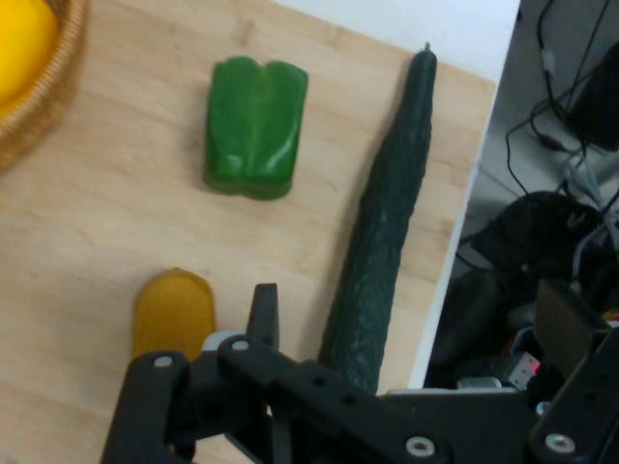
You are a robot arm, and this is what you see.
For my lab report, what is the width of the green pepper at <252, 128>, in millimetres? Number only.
55

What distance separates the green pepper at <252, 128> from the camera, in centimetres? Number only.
34.6

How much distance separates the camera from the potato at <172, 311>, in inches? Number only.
12.5

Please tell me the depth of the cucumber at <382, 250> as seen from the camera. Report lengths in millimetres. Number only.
361

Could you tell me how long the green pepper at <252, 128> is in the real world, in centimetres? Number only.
8.0

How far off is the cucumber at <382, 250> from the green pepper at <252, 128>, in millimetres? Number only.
108

